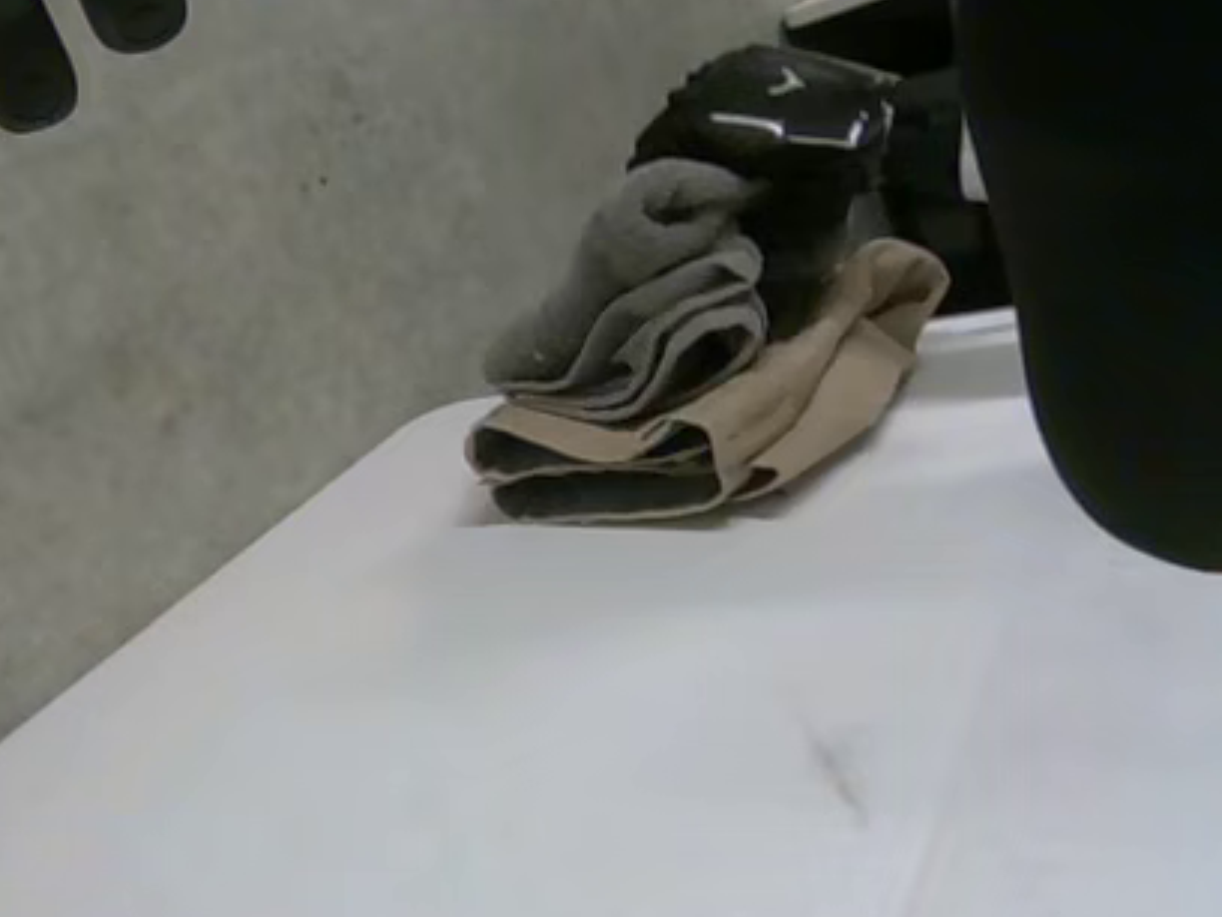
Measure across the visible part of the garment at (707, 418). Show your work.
Physical size ≈ 25.6 cm
Edges: (504, 508), (926, 321)
Apparent size = √((926 − 504)² + (508 − 321)²) = 462 px
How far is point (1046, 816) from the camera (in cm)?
33.7
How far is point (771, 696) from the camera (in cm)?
43.9
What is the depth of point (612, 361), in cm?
63.6
